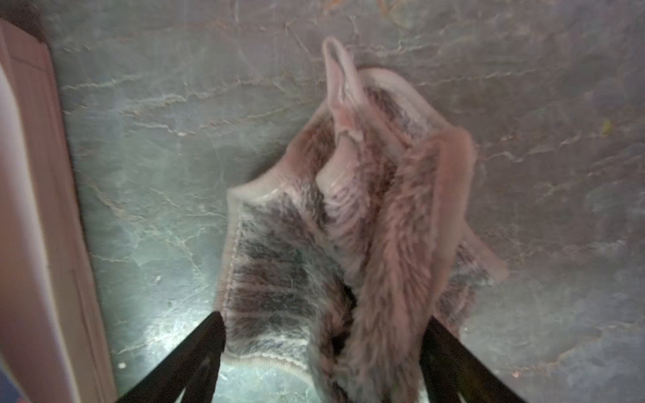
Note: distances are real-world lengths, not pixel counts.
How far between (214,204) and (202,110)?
0.147 ft

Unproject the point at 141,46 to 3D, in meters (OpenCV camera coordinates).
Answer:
(-0.088, -0.071, 0.113)

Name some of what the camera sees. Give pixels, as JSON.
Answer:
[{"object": "crumpled pinkish-grey fuzzy cloth", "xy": [349, 227]}]

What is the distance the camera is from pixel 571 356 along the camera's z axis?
0.440 ft

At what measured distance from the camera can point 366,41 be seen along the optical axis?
12.2 centimetres

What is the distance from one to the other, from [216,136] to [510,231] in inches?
6.73

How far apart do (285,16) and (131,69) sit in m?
0.081

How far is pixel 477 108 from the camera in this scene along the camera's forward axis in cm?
12.7

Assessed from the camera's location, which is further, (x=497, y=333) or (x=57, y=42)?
(x=497, y=333)

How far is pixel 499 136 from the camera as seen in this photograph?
128 millimetres

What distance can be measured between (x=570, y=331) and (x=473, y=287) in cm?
6.9

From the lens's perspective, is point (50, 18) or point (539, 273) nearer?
point (50, 18)

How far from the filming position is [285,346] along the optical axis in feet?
0.394

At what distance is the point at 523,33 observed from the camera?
12.8 cm

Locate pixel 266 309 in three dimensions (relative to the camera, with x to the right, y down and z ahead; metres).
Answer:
(-0.026, 0.053, 0.116)

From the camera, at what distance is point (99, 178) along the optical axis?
112mm

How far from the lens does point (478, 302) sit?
12.9cm
